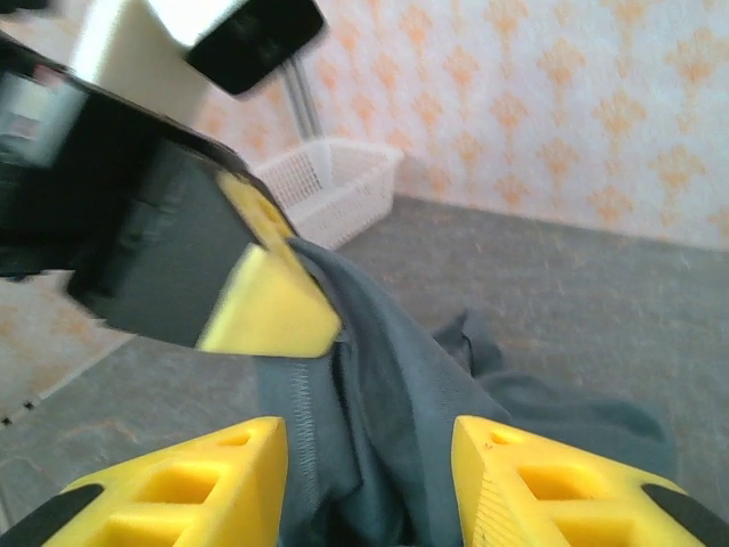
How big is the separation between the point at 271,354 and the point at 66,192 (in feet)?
0.240

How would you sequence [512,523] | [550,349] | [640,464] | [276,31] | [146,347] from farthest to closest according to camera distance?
[146,347] → [550,349] → [640,464] → [276,31] → [512,523]

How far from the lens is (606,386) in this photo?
16.75 inches

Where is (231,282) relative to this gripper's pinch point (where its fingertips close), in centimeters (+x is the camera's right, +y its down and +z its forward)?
(-3.9, -3.2, 3.1)

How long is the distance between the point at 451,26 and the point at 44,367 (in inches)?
30.66

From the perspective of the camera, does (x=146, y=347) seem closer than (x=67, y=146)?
No

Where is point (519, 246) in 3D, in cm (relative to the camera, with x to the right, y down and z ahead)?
(21.4, -3.3, 63.2)

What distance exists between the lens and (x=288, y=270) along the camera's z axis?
5.25 inches

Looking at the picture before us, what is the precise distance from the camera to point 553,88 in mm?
566

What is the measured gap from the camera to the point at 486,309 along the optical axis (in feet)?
1.795

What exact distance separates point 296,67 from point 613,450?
30.99 inches

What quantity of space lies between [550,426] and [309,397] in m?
0.294

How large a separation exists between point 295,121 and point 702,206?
2.274ft

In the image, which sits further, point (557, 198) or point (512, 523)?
point (557, 198)

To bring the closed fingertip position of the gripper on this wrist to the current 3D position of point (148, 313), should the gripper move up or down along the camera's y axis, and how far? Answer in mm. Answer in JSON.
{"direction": "up", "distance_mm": 22}

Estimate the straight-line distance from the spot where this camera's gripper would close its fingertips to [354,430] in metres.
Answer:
0.061

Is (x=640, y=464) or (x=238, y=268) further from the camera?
(x=640, y=464)

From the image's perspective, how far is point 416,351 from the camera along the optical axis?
0.146m

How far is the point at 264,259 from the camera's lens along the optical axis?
12.4cm

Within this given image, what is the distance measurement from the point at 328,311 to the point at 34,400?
69.7 cm

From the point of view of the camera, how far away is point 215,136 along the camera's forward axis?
0.783 meters

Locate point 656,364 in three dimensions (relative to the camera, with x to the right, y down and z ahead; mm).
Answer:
(282, 92, 432)

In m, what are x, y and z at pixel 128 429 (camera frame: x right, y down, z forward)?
(-0.285, 0.189, 0.523)

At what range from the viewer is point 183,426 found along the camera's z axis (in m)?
0.506

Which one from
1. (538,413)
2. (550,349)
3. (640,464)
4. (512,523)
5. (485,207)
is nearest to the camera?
(512,523)

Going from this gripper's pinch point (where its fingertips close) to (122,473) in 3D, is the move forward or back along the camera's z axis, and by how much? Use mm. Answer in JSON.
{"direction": "back", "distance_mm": 25}

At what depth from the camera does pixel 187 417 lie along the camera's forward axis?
20.33 inches
